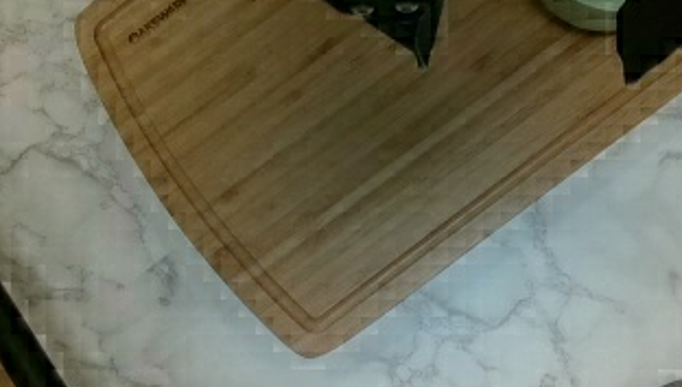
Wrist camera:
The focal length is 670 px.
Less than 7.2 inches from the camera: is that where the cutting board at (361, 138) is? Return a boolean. False
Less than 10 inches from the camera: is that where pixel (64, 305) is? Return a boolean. False
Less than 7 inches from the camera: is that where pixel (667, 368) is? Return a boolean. False
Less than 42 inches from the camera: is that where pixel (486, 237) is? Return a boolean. True
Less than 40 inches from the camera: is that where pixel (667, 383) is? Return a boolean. True
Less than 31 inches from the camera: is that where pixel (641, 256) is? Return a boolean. True
